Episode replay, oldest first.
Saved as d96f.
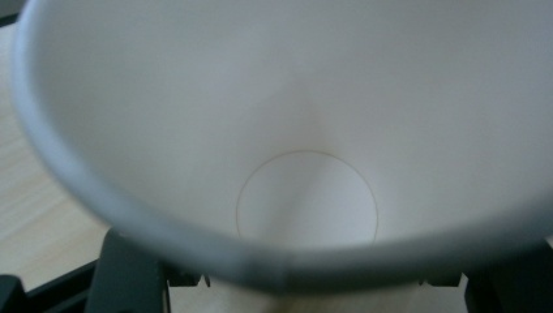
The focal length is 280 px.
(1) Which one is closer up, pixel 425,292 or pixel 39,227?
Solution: pixel 425,292
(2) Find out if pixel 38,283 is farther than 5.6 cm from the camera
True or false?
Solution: True.
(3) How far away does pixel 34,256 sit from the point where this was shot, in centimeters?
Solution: 13.4
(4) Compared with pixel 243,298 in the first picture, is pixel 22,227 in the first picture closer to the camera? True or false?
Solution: False.
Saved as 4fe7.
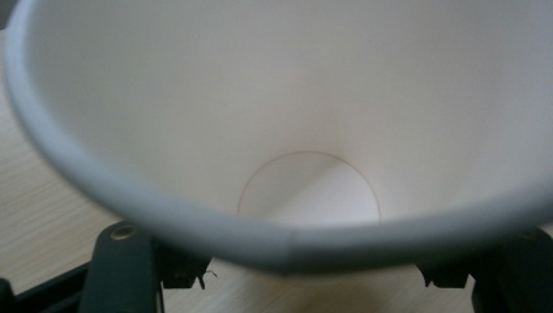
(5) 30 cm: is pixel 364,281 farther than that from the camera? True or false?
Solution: False.
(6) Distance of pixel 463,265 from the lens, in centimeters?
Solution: 6.7
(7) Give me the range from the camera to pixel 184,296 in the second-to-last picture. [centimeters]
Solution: 11.8
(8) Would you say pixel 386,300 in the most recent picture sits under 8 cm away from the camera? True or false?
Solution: False.
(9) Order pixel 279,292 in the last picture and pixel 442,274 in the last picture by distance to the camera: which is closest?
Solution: pixel 442,274 in the last picture
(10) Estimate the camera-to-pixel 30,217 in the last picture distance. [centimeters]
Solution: 16.4
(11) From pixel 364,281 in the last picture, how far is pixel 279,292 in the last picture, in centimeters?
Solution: 3.8
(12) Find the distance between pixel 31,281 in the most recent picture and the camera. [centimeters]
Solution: 14.0
